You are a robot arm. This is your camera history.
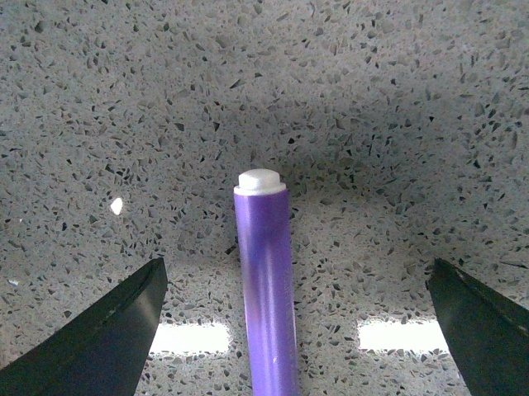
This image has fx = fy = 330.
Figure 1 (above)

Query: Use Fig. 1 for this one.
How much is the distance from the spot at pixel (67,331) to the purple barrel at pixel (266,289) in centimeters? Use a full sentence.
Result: Measured point to point, the spot at pixel (67,331) and the purple barrel at pixel (266,289) are 5.2 centimeters apart.
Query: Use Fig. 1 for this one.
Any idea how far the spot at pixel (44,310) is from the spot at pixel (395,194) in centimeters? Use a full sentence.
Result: The distance from the spot at pixel (44,310) to the spot at pixel (395,194) is 12.7 centimeters.
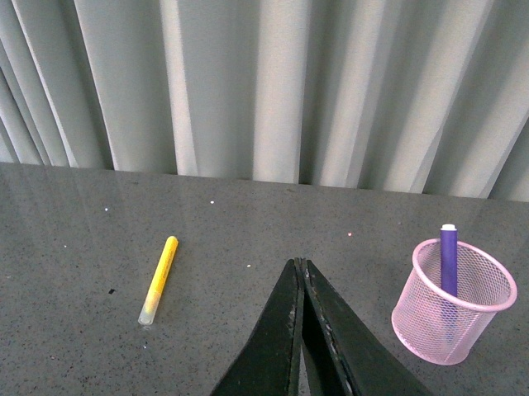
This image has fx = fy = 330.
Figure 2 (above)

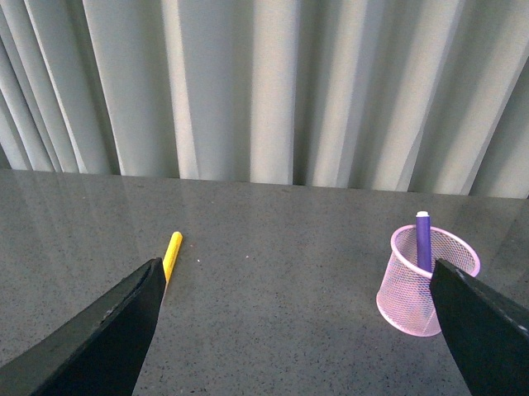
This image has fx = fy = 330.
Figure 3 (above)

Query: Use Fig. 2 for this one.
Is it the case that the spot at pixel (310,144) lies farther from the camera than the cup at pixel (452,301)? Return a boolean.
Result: True
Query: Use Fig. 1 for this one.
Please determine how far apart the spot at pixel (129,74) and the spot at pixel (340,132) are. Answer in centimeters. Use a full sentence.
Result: Taking depth into account, the spot at pixel (129,74) and the spot at pixel (340,132) are 6.7 centimeters apart.
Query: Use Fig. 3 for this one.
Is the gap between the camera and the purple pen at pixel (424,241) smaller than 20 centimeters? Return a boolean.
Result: False
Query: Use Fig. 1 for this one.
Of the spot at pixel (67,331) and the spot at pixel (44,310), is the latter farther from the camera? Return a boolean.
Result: True
